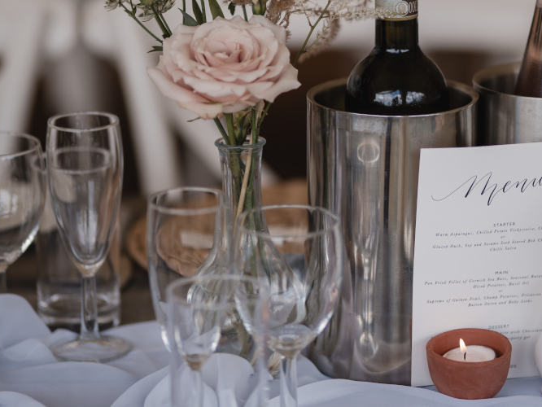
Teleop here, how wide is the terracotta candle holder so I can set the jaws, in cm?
5.7

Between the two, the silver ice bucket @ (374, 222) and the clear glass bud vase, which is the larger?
silver ice bucket

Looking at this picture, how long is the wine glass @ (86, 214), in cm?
18.6

